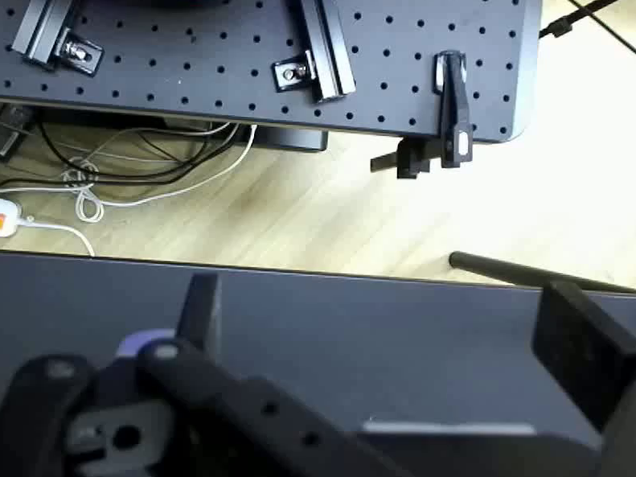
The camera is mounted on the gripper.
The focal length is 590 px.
> distance the spot at pixel (13, 219) and the spot at pixel (84, 91)
I need it in mm. No need to be exact. Leave out the unit.
895
> The spot at pixel (367, 281) or the spot at pixel (13, 219), farther from camera?
spot at pixel (13, 219)
> Could you estimate how far the spot at pixel (292, 61) is from the camera in mm? No need to be exact. Leave out the unit.
533
> Could you work out the distance between the spot at pixel (91, 191) and the spot at pixel (367, 281) in mm? No need to be exact. Leave out the unit.
966
> Find the depth of the spot at pixel (84, 91). I need it in mm. No need to be exact. Leave out the unit.
502
